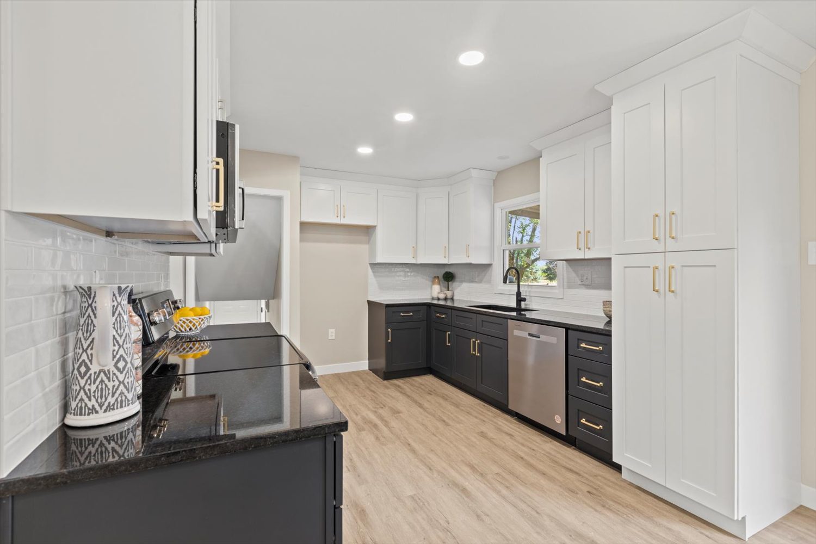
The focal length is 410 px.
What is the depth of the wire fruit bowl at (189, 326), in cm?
221.7
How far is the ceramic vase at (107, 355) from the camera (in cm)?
91.8
